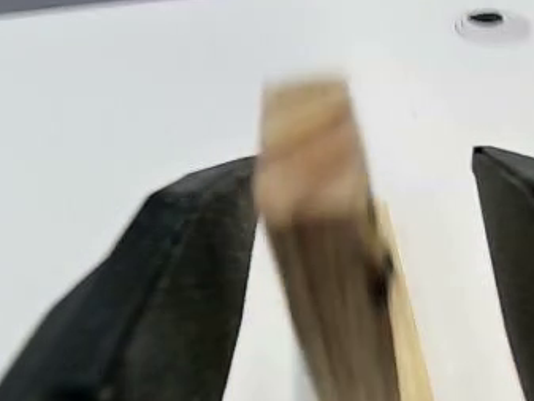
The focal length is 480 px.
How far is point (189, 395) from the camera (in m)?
0.07
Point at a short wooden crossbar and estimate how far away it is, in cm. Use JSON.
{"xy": [322, 217], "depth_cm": 6.4}
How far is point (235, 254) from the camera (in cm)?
8.3
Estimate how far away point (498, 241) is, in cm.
8.5
